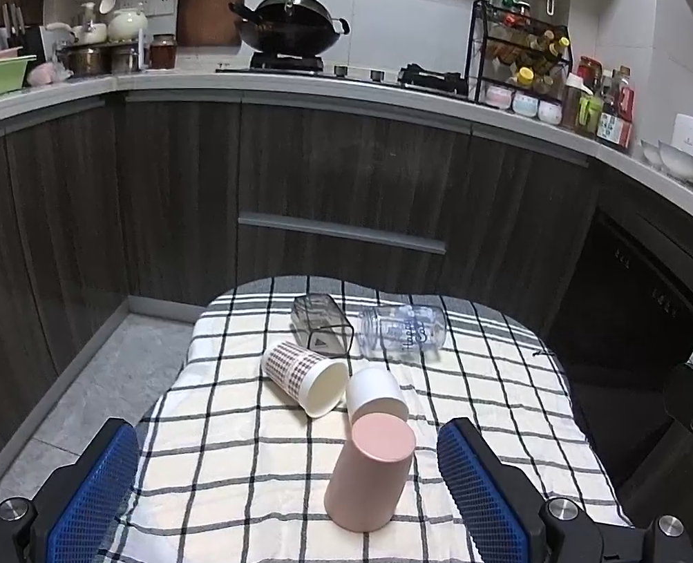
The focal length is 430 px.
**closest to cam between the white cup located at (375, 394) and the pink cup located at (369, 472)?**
the pink cup

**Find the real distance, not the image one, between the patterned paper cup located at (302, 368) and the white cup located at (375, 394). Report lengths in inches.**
3.5 in

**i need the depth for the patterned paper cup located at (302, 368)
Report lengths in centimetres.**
47.6 cm

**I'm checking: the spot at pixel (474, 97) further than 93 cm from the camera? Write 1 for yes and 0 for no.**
1

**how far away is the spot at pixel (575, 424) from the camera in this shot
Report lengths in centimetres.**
53.4 cm

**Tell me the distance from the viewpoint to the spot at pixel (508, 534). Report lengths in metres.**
0.068 m

